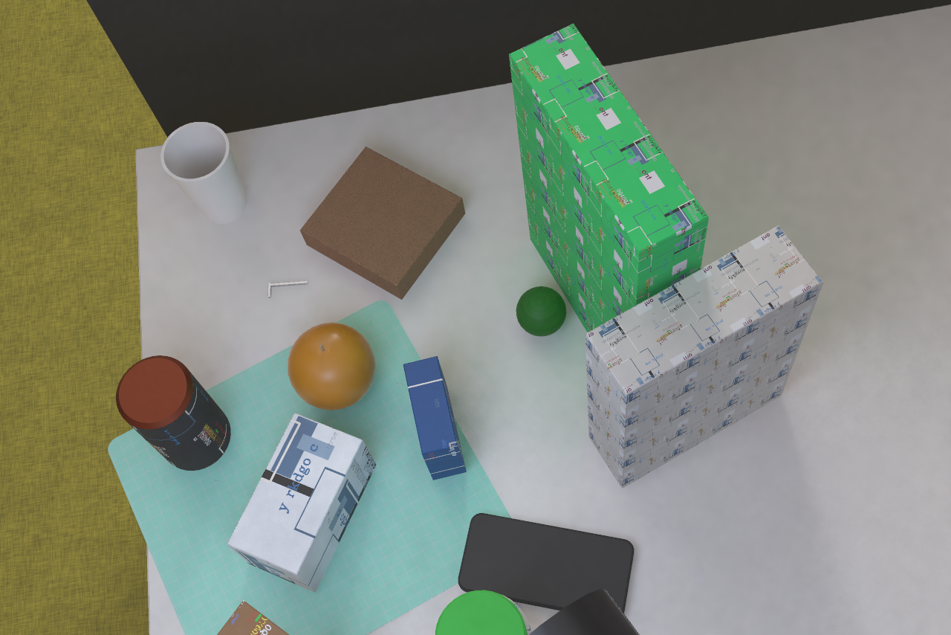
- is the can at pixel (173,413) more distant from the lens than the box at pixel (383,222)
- No
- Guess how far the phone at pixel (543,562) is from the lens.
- 1.034 metres
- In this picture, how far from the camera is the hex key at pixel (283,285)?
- 1.177 metres
